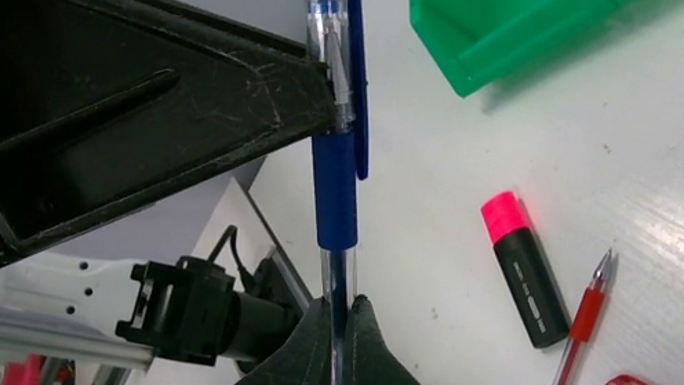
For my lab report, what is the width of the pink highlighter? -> 0.027 metres
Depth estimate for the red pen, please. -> 0.297 metres
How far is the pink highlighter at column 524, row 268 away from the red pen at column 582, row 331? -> 0.052 metres
